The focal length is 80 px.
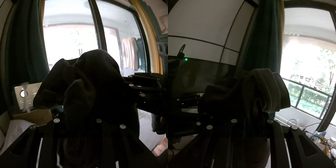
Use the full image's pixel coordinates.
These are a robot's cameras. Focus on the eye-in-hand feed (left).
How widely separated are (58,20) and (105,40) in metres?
1.31

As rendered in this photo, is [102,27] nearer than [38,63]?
No

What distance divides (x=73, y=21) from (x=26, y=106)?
180.6 centimetres

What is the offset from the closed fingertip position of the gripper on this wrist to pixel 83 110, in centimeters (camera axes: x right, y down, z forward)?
(1.2, -0.6, -4.3)

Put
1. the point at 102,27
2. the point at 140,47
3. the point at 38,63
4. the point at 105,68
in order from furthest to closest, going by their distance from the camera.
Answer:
the point at 140,47 → the point at 102,27 → the point at 38,63 → the point at 105,68

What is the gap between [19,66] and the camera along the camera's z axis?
15.52 inches

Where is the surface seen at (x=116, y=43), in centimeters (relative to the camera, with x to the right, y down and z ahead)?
(97.8, -115.9, 196.5)

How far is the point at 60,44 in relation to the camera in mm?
1462

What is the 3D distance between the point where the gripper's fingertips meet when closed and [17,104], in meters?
0.44

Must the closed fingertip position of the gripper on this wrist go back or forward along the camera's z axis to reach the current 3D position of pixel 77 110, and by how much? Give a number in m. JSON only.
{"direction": "back", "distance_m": 0.044}

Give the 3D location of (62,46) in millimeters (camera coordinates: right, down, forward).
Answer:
(-434, -786, 1482)

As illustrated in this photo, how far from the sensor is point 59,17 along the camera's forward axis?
1.20 m

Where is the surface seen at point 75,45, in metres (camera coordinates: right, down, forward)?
(-0.168, -0.808, 1.536)

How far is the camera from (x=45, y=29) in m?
1.24

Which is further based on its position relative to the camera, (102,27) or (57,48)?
(57,48)

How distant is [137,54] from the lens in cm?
137.7

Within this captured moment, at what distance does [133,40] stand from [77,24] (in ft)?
4.24

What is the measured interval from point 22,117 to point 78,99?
0.47 metres

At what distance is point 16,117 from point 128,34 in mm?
2470

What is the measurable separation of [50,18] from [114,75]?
1.84 meters

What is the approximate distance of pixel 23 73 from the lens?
0.42 m

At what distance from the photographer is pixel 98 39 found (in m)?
0.67

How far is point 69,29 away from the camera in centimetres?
139.6

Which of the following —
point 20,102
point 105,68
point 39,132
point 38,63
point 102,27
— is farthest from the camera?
point 102,27

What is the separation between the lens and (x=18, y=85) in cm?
38.4

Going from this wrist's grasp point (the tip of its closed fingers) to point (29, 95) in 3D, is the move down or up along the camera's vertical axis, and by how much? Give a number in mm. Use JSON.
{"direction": "down", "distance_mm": 38}

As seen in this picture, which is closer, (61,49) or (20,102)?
(20,102)
